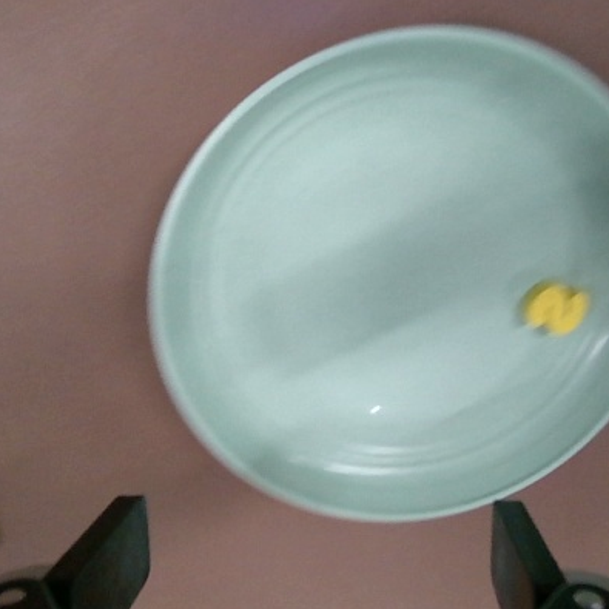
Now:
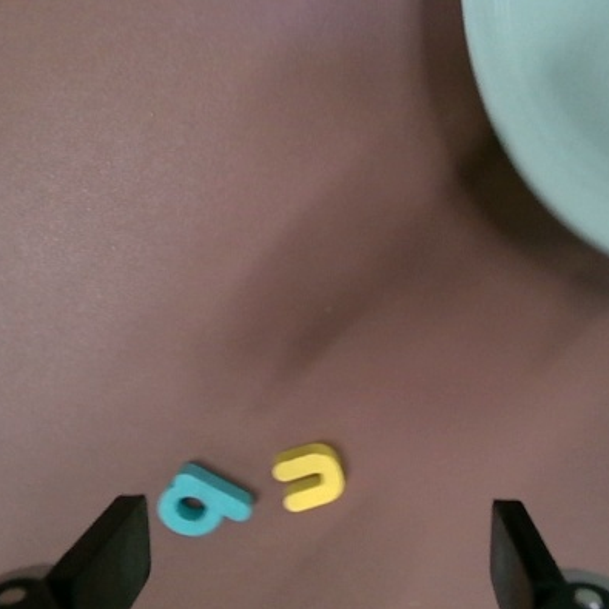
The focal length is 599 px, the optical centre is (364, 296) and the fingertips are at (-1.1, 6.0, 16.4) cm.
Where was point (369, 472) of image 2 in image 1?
[18, 547]
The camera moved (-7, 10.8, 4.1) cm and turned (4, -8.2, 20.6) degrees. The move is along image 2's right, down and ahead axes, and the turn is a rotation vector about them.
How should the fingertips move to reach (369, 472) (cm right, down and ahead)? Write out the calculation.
In image 1: (18, 547)
Lens distortion: small
Without the rotation = (18, 547) rotated by (-4, 8.2, -20.6) degrees = (224, 671)
Disparity in y = 671 − 472 = 199 px
Pixels from centre = 671 − 296 = 375 px
Depth = (focal length × move down − pixels from centre × move ahead) / disparity = (599 × 10.8 − 375 × 4.1) / 199 = (6469.2 − 1537.5) / 199 = 4931.7 / 199 = 24.8 cm
Right of the camera = (x − centre x) × depth / focal length = (369 − 364) × 24.8 / 599 = 0.2 cm
Down from the camera = (y − centre y) × depth / focal length = (472 − 296) × 24.8 / 599 = 7.3 cm
Offset = (right, down, depth) − fingertips = (0.2, 7.3, 24.8) − (-1.1, 6.0, 16.4) = (1.3, 1.3, 8.4) cm
Between the fingers? no
